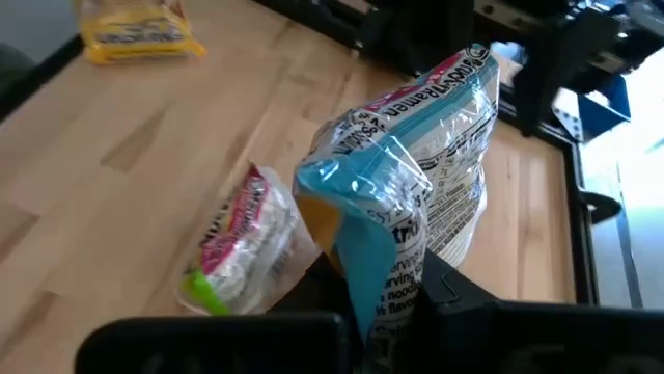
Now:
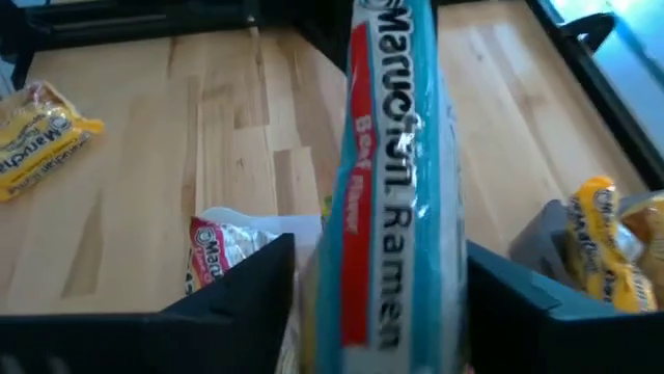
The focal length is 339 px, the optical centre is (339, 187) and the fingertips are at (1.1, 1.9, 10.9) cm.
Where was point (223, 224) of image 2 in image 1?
[271, 185]
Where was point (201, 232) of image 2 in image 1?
[255, 180]
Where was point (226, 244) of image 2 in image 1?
[266, 200]
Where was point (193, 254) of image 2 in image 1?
[239, 192]
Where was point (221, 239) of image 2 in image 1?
[266, 194]
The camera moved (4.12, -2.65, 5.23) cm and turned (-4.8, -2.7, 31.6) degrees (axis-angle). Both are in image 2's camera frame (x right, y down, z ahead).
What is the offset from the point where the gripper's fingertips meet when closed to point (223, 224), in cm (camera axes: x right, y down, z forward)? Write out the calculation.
Match in image 1: (271, 185)
Lens distortion: small
With the camera's turn undone = (271, 185) rotated by (4.8, 2.7, -31.6) degrees = (288, 189)
Parallax in x = 288 − 223 = 65 px
Pixels from centre = 288 − 339 = -51 px
Depth = (focal length × move right − pixels from centre × move ahead) ÷ parallax = (339 × 4.12 − (-51) × 5.23) ÷ 65 = (1396.68 − (-266.73)) ÷ 65 = 1663.41 ÷ 65 = 25.6 cm
Right of the camera = (x − centre x) × depth ÷ focal length = (223 − 339) × 25.6 ÷ 339 = -8.8 cm
Down from the camera = (y − centre y) × depth ÷ focal length = (224 − 187) × 25.6 ÷ 339 = 2.8 cm
Offset = (right, down, depth) − fingertips = (-8.8, 2.8, 25.6) − (1.1, 1.9, 10.9) = (-9.9, 0.9, 14.7) cm
If I closed now, would that point be between the fingertips? no
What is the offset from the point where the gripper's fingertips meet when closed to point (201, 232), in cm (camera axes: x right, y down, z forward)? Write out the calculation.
Match in image 1: (255, 180)
Lens distortion: small
With the camera's turn undone = (255, 180) rotated by (4.8, 2.7, -31.6) degrees = (272, 194)
Parallax in x = 272 − 201 = 71 px
Pixels from centre = 272 − 339 = -67 px
Depth = (focal length × move right − pixels from centre × move ahead) ÷ parallax = (339 × 4.12 − (-67) × 5.23) ÷ 71 = (1396.68 − (-350.41)) ÷ 71 = 1747.09 ÷ 71 = 24.6 cm
Right of the camera = (x − centre x) × depth ÷ focal length = (201 − 339) × 24.6 ÷ 339 = -10.0 cm
Down from the camera = (y − centre y) × depth ÷ focal length = (232 − 187) × 24.6 ÷ 339 = 3.3 cm
Offset = (right, down, depth) − fingertips = (-10.0, 3.3, 24.6) − (1.1, 1.9, 10.9) = (-11.1, 1.4, 13.7) cm
If I closed now, would that point be between the fingertips? no
